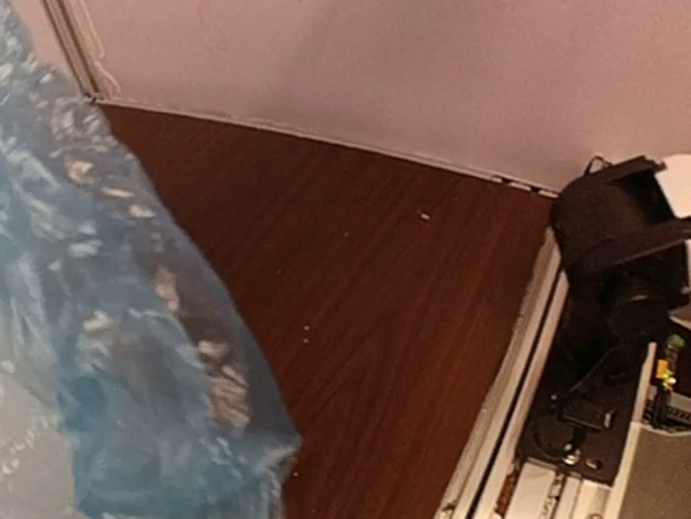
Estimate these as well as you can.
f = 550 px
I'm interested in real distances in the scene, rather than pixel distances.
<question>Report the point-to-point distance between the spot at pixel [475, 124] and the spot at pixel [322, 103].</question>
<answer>about 18.1 cm</answer>
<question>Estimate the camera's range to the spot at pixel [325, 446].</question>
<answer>about 34.7 cm</answer>
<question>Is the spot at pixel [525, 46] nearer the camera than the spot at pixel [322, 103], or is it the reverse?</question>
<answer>the spot at pixel [525, 46]</answer>
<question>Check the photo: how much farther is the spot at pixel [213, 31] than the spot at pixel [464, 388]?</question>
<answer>about 24.4 cm</answer>
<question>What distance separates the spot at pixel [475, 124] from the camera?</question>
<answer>about 53.4 cm</answer>
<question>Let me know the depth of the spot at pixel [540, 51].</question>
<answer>about 44.3 cm</answer>
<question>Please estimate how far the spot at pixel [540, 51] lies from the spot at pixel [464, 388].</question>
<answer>about 30.1 cm</answer>
